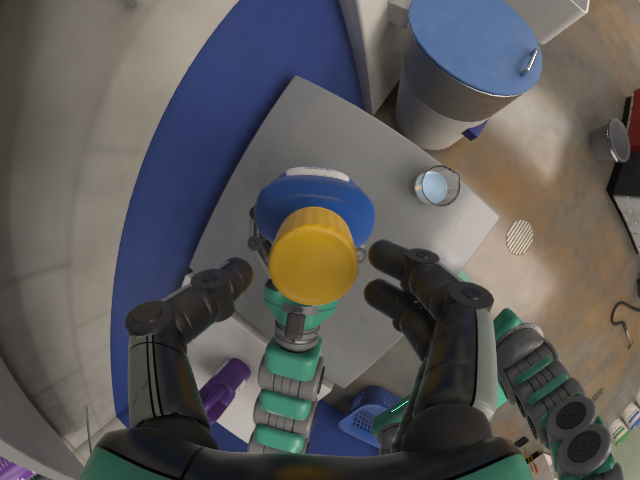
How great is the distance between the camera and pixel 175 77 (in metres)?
0.276

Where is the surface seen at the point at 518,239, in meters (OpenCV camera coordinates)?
(1.185, -0.003, 1.134)

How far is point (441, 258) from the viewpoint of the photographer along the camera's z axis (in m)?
0.485

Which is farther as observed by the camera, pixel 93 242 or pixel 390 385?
pixel 390 385

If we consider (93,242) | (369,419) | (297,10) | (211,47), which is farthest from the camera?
(369,419)

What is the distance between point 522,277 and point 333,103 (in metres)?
1.510

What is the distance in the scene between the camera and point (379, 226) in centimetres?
50.6

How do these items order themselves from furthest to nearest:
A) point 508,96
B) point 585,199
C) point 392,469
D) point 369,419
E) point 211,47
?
point 369,419
point 585,199
point 508,96
point 211,47
point 392,469

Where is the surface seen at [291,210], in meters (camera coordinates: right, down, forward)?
(-0.019, -0.020, 0.166)

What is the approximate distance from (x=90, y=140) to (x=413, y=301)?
41.0 cm

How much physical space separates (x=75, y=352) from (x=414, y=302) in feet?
2.438

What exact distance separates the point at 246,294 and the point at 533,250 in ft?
5.239

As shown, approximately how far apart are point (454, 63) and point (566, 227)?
1.455 metres

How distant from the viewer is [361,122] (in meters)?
0.475

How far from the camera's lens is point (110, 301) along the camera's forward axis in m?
0.427

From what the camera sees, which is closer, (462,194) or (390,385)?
(462,194)

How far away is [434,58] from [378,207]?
40.2 centimetres

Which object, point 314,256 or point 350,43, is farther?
point 350,43

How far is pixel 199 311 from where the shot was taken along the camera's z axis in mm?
85

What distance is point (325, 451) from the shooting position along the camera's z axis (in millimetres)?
1225

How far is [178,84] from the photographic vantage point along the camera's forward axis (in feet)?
0.954

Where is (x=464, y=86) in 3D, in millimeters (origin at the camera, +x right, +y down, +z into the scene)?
(352, -374, 444)

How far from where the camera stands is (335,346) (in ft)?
1.906
